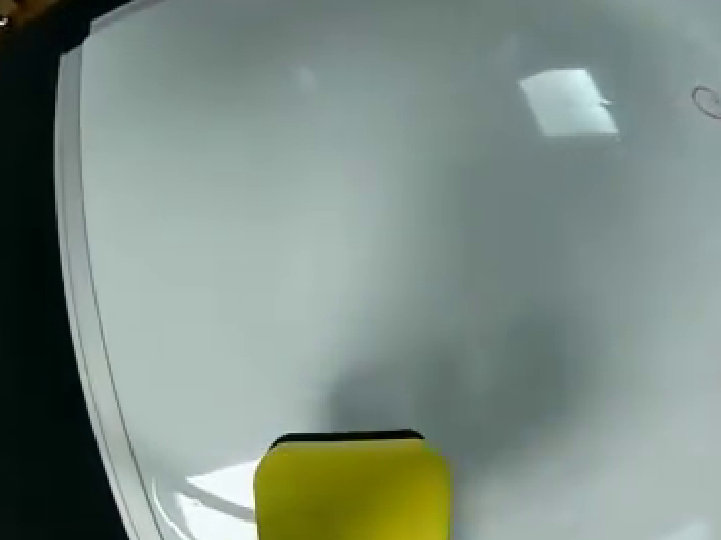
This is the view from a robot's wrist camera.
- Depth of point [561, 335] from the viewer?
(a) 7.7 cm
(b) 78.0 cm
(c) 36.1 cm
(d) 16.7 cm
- (d) 16.7 cm
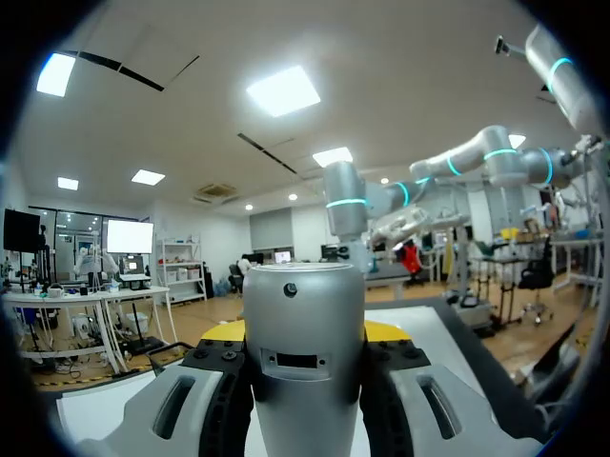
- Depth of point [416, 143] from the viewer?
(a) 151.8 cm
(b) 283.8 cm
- (b) 283.8 cm
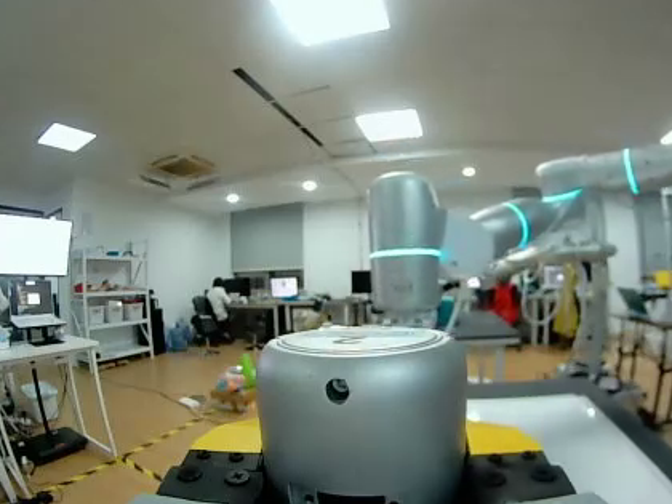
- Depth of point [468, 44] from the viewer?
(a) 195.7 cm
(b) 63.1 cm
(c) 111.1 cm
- (a) 195.7 cm
